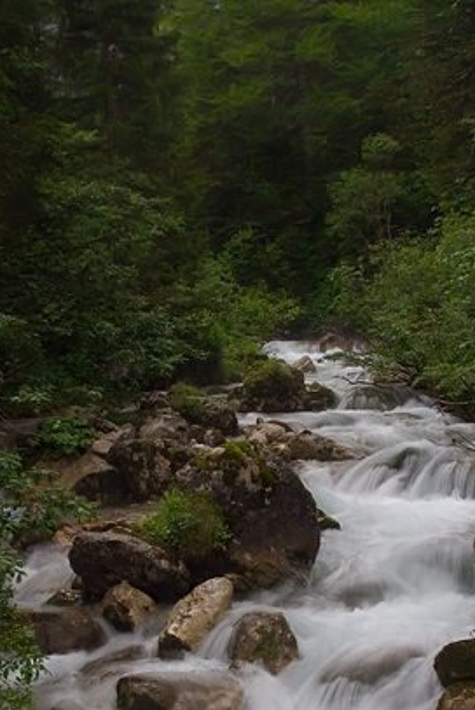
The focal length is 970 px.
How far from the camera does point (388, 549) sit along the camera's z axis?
11.3 metres

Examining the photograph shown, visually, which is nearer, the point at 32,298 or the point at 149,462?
the point at 149,462

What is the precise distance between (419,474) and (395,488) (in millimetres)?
430

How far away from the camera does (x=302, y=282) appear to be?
116 feet

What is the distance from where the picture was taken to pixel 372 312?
2323cm

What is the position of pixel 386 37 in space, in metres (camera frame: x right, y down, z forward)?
(5.17, -10.69, 35.53)

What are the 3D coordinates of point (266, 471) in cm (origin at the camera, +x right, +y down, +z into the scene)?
(33, 136, 1107)

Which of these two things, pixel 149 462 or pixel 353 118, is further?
pixel 353 118

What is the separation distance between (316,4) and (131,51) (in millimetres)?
15280

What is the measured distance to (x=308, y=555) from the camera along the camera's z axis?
36.3 feet

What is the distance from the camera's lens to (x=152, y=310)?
19360 millimetres

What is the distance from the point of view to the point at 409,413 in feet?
60.5

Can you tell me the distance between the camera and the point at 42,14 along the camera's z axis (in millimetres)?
18216

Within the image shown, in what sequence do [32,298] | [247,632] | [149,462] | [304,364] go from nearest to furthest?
[247,632] < [149,462] < [32,298] < [304,364]

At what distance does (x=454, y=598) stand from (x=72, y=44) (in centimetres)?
1892

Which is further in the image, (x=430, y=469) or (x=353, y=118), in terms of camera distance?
(x=353, y=118)

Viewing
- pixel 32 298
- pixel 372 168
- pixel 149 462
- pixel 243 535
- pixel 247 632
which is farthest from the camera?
pixel 372 168

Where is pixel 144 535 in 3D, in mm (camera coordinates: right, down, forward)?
(-1037, 2020, 10549)

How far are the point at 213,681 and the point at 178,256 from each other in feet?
54.1

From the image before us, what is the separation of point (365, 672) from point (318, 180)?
2987 cm

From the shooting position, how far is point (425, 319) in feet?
58.3

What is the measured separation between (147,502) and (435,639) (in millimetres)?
5633

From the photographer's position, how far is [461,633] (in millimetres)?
8817
